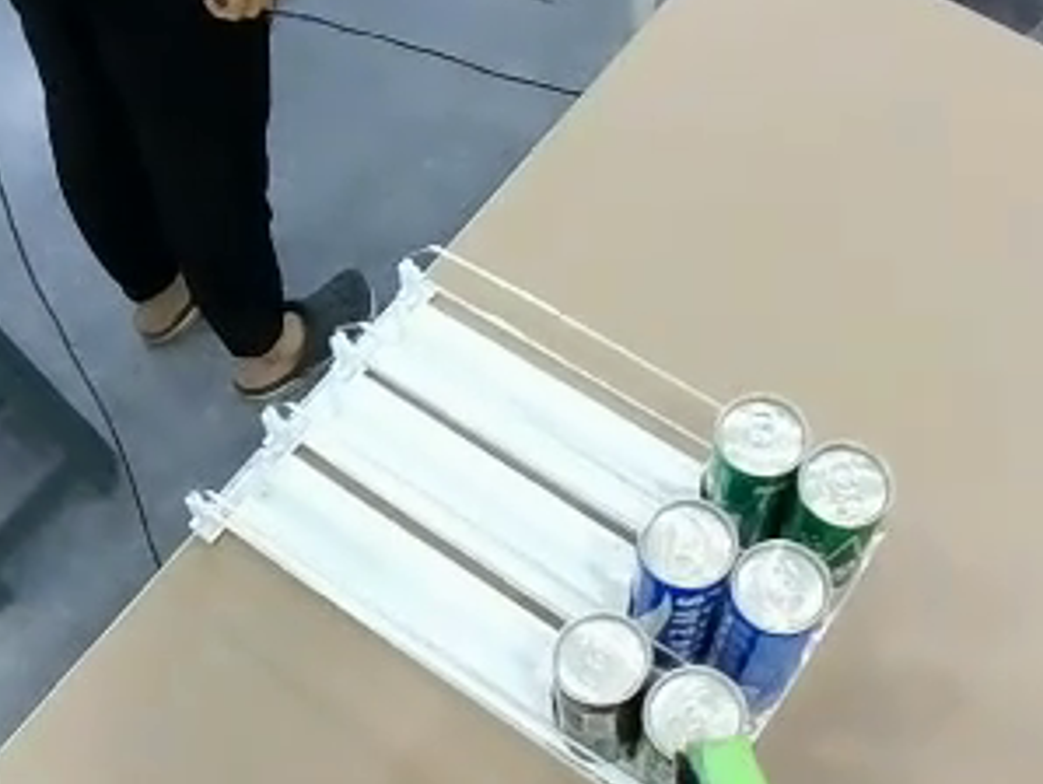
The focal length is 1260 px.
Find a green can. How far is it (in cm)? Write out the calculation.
Pixel: (761, 442)
Edges: (710, 455), (794, 481)
Size in pixels = sqrt((794 - 710)^2 + (481 - 455)^2) = 88 px
Actual size: about 4.8 cm
Distance from the camera = focal length * actual size / size in pixels = 1260 * 4.8 / 88 = 68.7 cm
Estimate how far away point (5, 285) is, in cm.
216.3
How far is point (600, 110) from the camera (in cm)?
98.3
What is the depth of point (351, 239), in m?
2.113
